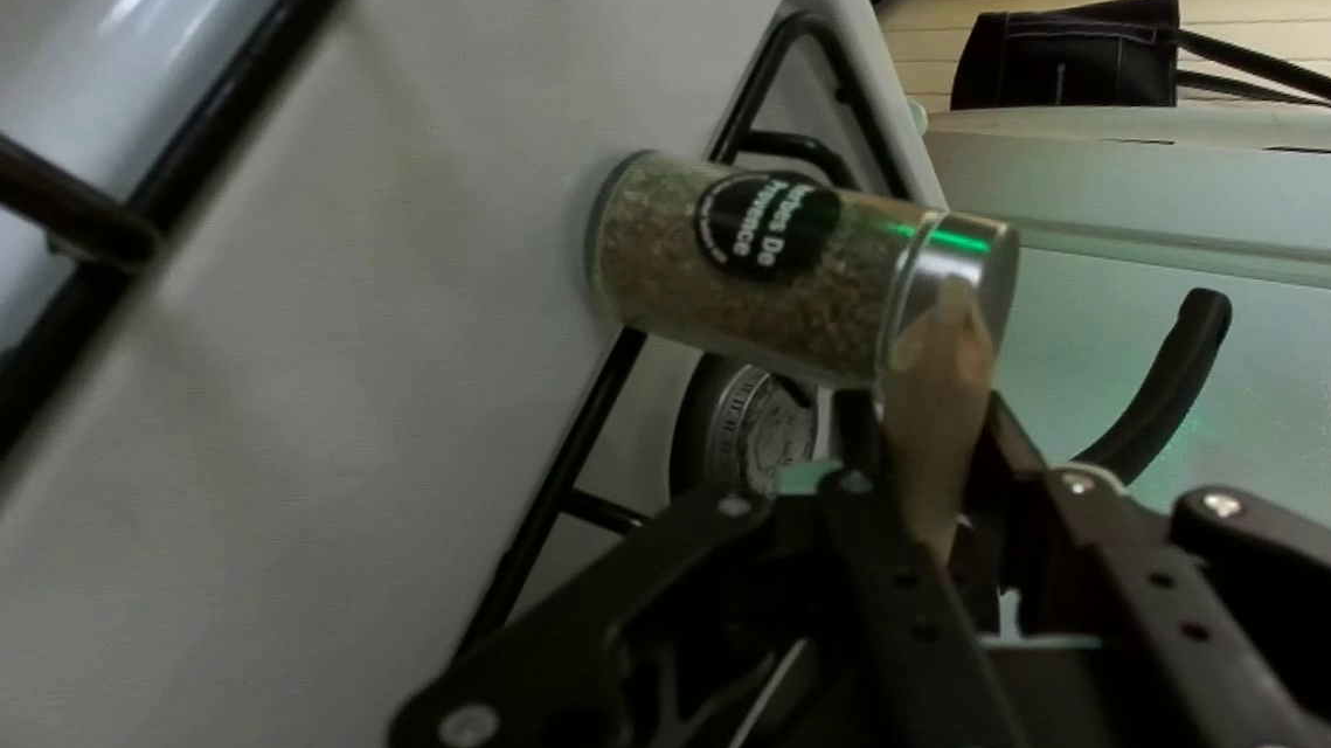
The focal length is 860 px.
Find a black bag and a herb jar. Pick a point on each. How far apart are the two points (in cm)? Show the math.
Black bag: at (1088, 54), depth ≈ 135.4 cm
Herb jar: at (781, 270), depth ≈ 16.5 cm
Offset across the image ≈ 69.4 cm
Depth offset = 135.4 - 16.5 = 118.9 cm
Straight-line distance = √(offset across the image² + depth offset²) = √(69.4² + 118.9²) = 137.7 cm
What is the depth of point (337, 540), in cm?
16.1
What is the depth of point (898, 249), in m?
0.158
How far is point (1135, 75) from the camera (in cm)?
132.0
